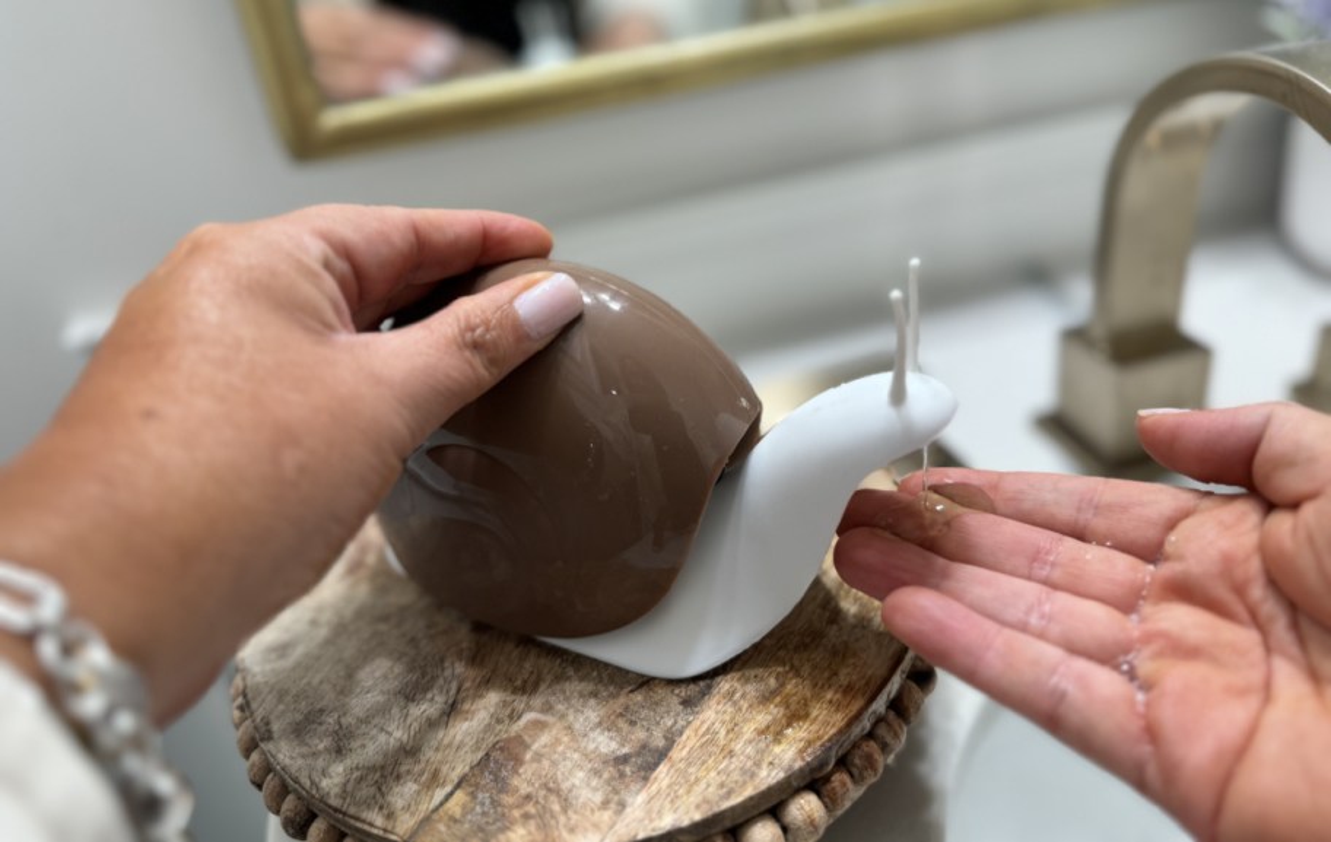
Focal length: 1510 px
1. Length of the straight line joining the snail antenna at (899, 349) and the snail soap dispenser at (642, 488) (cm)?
Roughly 8.0 cm in a straight line.
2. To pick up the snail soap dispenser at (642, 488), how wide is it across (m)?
0.161 m wide.
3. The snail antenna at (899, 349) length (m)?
That's around 0.031 m.
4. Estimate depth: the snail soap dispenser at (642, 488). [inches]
It's about 16.4 in away.
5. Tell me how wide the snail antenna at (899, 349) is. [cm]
Roughly 0.4 cm.
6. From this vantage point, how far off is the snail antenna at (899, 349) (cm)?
Around 41.0 cm.
